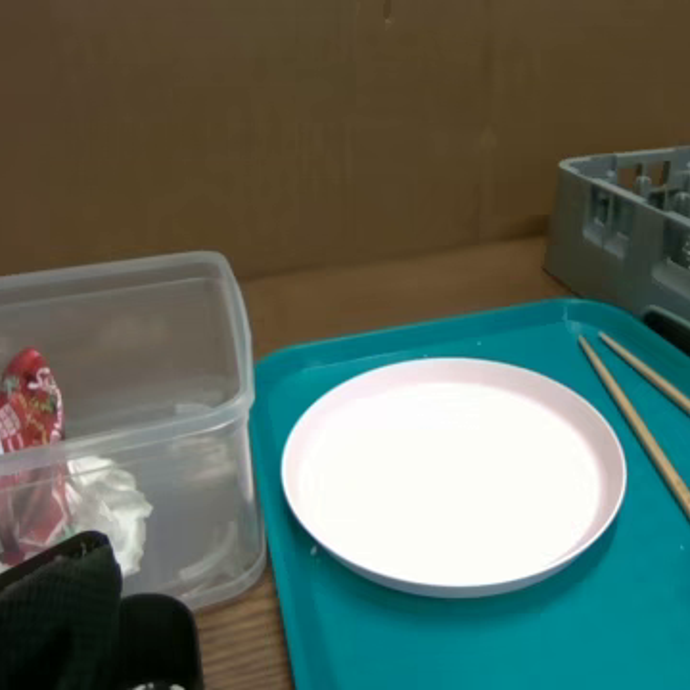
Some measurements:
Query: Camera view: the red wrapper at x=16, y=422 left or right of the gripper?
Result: left
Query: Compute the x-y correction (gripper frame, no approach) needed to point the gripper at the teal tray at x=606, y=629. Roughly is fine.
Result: right by 8 centimeters / down by 16 centimeters
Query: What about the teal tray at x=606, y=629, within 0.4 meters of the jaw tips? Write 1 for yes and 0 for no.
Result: 1
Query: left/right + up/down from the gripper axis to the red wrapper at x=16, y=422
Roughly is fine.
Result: left by 22 centimeters / down by 11 centimeters
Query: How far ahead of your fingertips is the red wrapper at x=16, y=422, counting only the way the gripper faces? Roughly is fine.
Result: 21 centimeters
